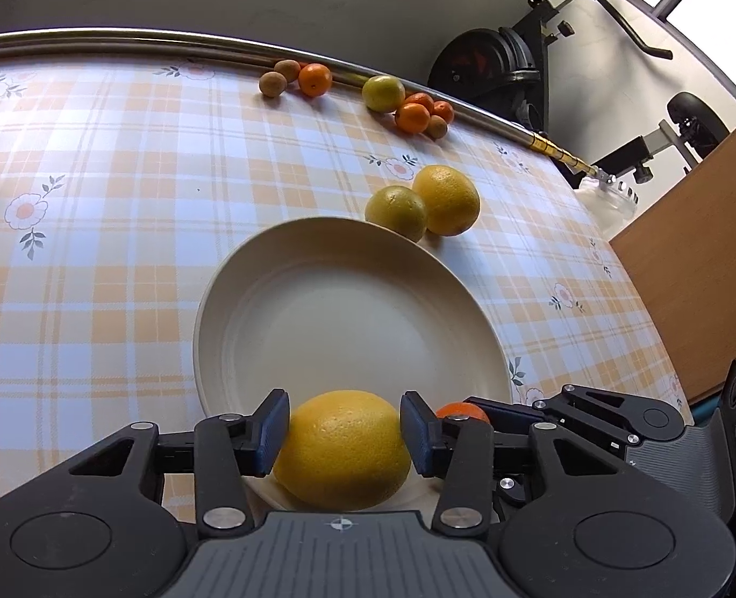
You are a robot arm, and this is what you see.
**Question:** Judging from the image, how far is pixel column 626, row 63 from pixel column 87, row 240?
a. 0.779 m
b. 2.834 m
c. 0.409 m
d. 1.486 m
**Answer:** d. 1.486 m

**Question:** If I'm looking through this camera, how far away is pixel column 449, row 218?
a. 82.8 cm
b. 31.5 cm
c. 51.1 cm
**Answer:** b. 31.5 cm

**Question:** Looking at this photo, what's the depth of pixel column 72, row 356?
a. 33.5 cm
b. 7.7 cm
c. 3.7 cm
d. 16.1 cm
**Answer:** d. 16.1 cm

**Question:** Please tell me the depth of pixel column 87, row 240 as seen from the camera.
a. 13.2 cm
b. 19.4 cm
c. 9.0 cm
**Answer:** b. 19.4 cm

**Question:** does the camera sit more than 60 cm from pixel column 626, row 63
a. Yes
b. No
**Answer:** a. Yes

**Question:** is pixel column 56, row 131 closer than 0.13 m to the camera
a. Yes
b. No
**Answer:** b. No

